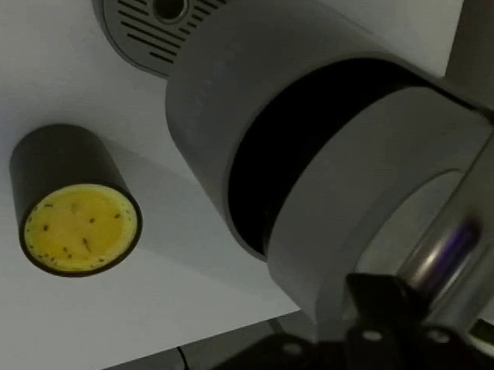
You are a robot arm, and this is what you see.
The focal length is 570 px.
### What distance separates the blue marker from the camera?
I can't spot any blue marker.

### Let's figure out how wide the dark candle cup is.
84 mm.

